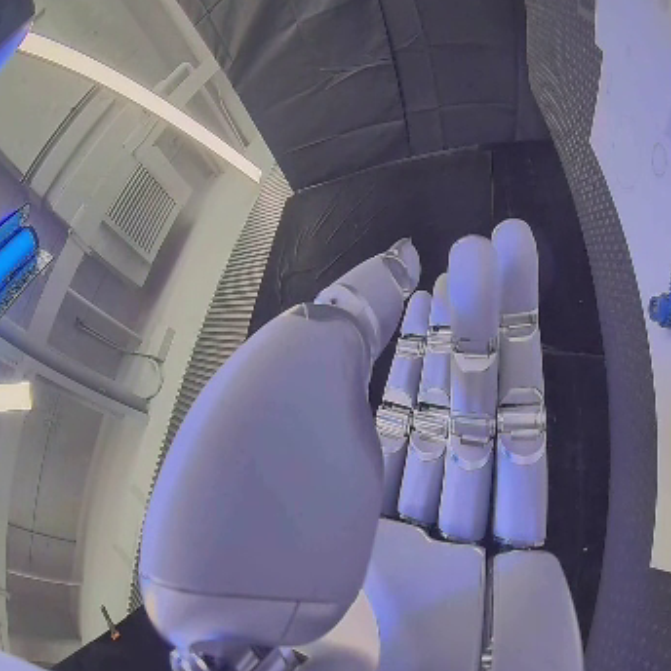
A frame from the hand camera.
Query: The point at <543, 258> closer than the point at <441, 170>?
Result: yes
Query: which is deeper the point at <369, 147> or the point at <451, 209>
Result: point at <369, 147>
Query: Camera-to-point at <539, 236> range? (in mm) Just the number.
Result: 683
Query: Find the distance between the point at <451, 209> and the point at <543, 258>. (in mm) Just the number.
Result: 354
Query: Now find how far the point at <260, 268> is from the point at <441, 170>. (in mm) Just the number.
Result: 916
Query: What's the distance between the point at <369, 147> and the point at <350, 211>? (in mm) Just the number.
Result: 284
